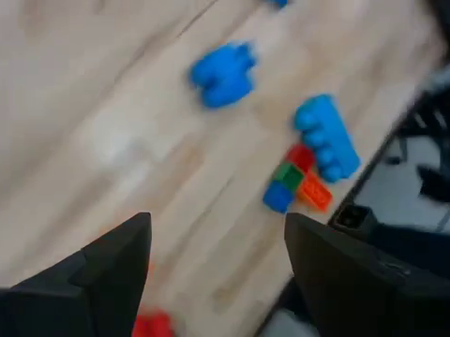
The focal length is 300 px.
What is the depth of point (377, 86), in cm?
51.6
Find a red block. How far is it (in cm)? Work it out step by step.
Position in the image: (300, 154)
Edge pixels: (289, 149), (313, 164)
Size in pixels = √((313 - 289)² + (164 - 149)²) = 28 px
Real size ≈ 4.0 cm
Depth = focal length × real size / size in pixels = 300 × 4.0 / 28 = 42.9 cm
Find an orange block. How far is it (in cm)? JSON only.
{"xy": [315, 195], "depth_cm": 44.5}
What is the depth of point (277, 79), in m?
0.428
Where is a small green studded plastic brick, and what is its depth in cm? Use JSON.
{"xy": [294, 176], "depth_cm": 42.5}
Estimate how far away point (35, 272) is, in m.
0.318
